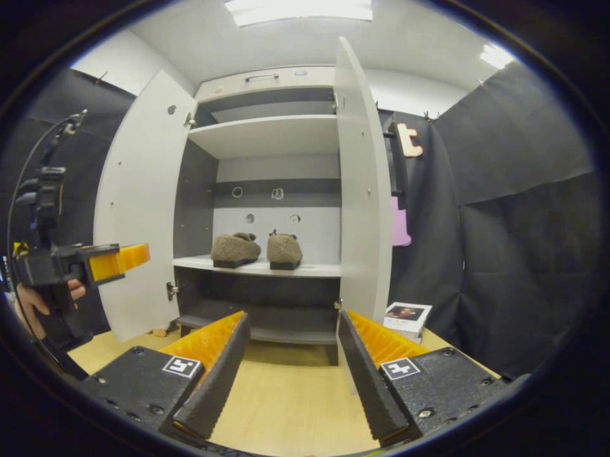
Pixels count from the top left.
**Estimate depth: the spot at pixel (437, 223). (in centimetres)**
The distance from the camera to the spot at pixel (437, 223) is 92.7 centimetres.

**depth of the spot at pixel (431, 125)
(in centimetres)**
The camera sees the spot at pixel (431, 125) at a depth of 97.7 centimetres.

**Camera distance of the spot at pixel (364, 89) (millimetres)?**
The depth of the spot at pixel (364, 89) is 217 millimetres.

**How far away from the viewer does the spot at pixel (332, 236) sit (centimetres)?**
From where the picture was taken, the spot at pixel (332, 236) is about 72.3 centimetres away.

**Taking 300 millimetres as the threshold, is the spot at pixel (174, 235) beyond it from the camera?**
yes

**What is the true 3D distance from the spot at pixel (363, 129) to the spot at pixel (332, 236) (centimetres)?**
The estimated distance from the spot at pixel (332, 236) to the spot at pixel (363, 129) is 51.7 centimetres.

